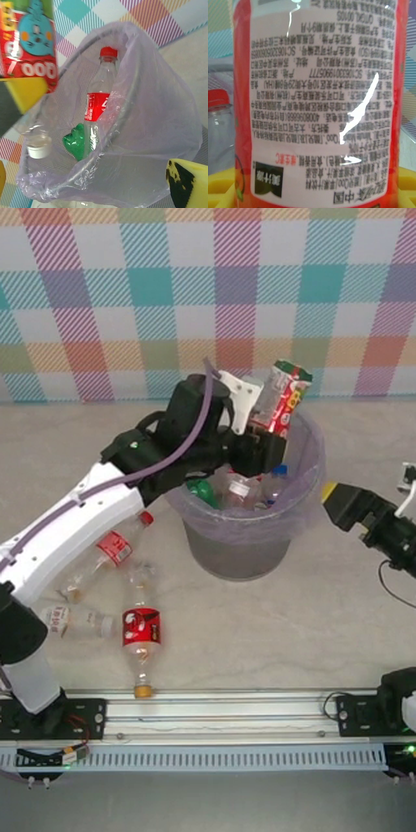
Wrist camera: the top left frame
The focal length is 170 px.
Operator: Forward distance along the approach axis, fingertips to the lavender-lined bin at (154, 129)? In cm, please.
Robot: That'd be 5.6 cm.
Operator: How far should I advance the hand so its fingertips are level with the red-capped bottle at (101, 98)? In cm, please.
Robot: Around 17.2 cm forward.
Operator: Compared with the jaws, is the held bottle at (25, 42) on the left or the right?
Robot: I'm going with left.
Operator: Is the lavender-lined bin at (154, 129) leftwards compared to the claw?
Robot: no
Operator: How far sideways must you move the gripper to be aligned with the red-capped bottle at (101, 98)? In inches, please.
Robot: Roughly 1.1 in to the right for the red-capped bottle at (101, 98).
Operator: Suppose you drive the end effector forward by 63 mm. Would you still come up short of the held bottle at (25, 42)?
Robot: yes
